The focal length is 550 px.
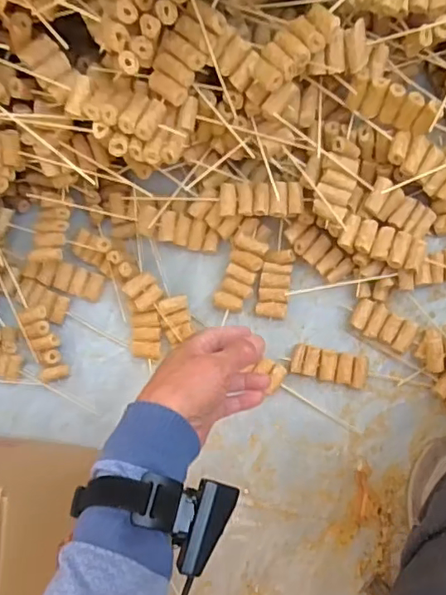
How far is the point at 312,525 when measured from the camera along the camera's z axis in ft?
2.161

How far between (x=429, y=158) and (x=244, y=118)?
203mm

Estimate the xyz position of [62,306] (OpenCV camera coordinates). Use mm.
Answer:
(-211, 17, 781)

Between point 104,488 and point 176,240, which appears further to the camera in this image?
point 176,240

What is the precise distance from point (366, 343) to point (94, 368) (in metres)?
0.359

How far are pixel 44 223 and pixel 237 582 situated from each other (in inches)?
20.31

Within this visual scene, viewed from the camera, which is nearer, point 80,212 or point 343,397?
point 343,397

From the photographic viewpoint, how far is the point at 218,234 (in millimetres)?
720

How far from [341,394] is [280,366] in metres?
0.084

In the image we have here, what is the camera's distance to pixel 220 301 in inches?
27.75

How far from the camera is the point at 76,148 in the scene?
2.268ft

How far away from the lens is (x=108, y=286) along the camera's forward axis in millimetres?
765

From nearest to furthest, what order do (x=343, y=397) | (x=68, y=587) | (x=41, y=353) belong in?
(x=68, y=587) < (x=343, y=397) < (x=41, y=353)

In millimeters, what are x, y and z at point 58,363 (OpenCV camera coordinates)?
(-216, 92, 765)

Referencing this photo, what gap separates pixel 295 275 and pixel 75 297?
11.63 inches

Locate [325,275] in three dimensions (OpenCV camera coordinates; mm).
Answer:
(125, -25, 675)

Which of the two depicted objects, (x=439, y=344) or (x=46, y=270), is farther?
(x=46, y=270)

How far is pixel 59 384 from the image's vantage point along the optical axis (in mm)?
769

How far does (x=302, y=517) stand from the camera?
2.232 feet

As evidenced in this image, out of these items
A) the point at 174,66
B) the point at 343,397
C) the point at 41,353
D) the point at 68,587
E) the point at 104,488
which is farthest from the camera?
the point at 41,353

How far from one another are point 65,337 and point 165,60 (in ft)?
1.239

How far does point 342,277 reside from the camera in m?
0.670

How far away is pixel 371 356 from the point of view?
66.5 centimetres
